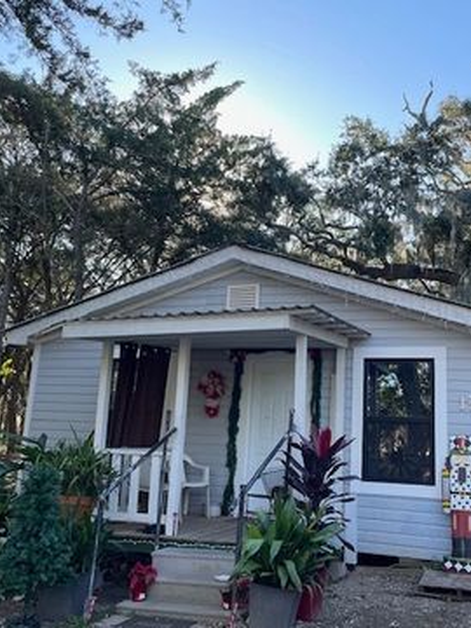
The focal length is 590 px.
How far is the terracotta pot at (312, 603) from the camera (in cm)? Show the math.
Opposite edges: (313, 585), (308, 622)
Actual size ≈ 29.5 cm
Size in the image = √((313 - 308)² + (622 - 585)²) = 37 px
Distance = focal length · actual size / size in the image = 590 · 29.5 / 37 = 470.4 cm
